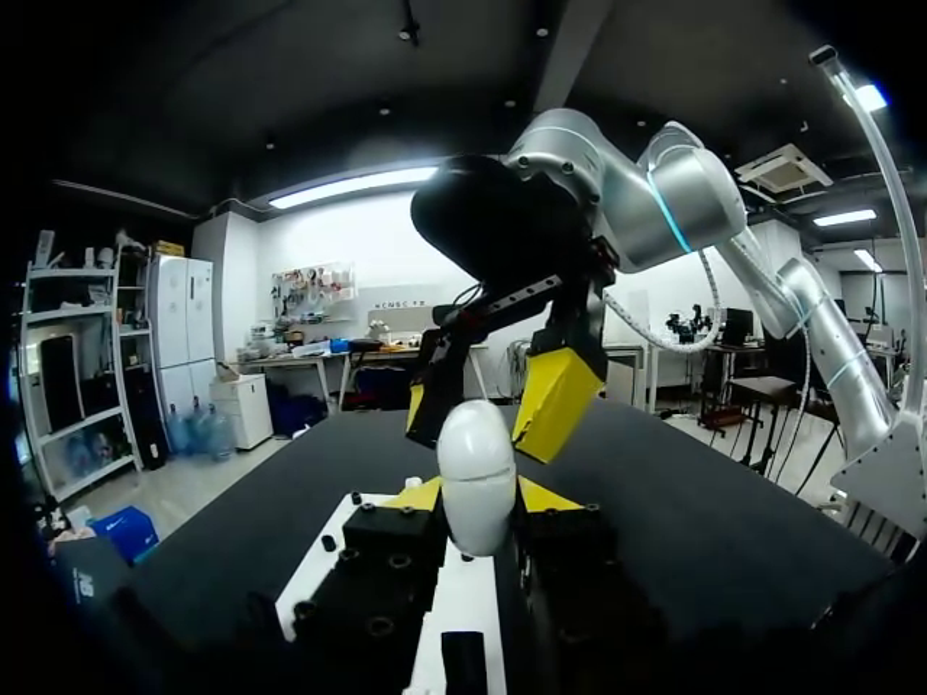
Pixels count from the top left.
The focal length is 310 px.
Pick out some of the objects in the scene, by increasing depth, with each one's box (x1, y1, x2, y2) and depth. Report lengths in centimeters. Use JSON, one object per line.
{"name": "black monitor", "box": [721, 308, 753, 346], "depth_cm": 195.7}
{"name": "white drawer cabinet", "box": [210, 375, 272, 449], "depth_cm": 196.1}
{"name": "white workbench", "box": [238, 345, 488, 413], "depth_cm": 254.2}

